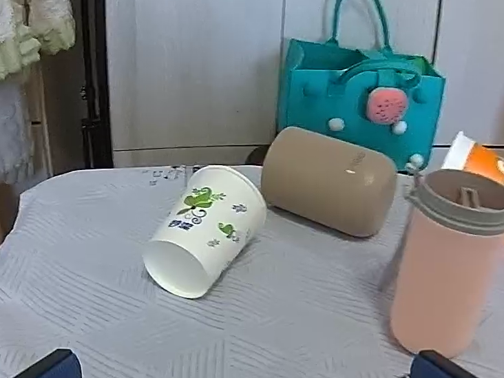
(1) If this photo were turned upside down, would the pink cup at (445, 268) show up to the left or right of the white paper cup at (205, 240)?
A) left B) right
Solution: A) left
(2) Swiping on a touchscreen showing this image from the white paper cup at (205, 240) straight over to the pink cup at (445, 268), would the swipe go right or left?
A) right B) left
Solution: A) right
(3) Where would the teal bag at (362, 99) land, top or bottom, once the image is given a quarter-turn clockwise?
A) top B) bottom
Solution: B) bottom
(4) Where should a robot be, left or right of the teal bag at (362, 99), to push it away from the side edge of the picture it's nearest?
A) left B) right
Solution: B) right
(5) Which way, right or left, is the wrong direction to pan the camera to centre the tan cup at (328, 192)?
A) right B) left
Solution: B) left
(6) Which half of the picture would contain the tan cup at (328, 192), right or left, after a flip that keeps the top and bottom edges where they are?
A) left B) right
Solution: A) left
